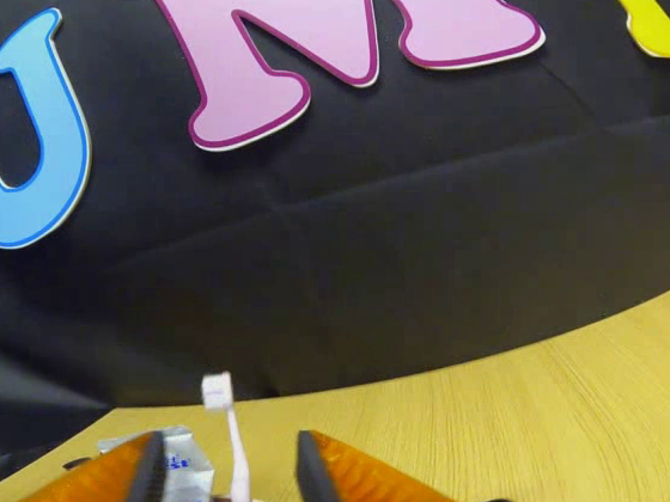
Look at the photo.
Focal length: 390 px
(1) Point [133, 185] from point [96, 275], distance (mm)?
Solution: 136 millimetres
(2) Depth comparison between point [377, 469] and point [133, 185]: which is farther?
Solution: point [133, 185]
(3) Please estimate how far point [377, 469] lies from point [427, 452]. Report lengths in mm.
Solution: 214 millimetres
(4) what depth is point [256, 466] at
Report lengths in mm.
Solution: 309 millimetres
